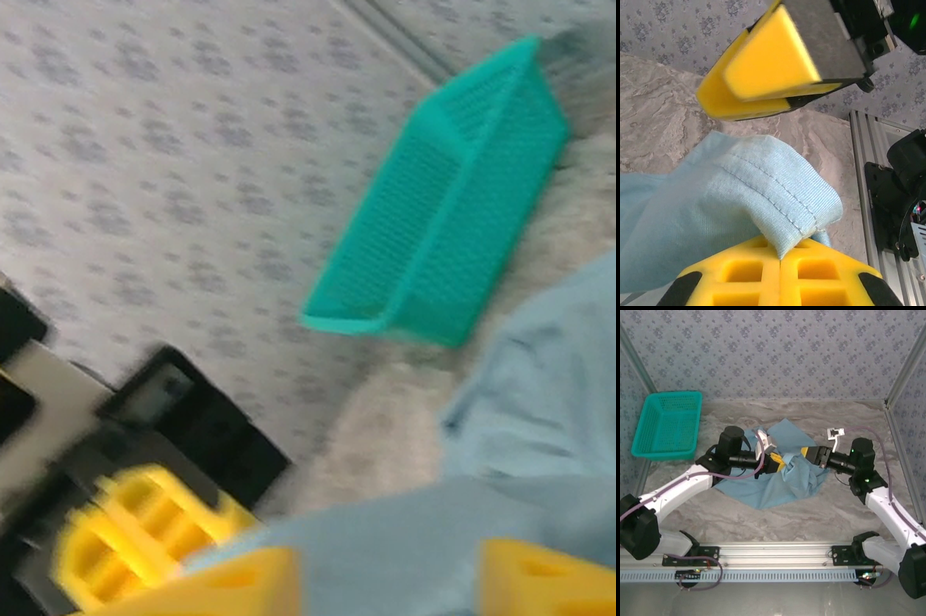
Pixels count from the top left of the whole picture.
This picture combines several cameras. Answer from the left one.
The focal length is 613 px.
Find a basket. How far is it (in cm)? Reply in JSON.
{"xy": [450, 222], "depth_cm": 57.4}
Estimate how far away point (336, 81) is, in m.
0.802
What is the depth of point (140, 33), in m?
0.704
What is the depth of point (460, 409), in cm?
55.4
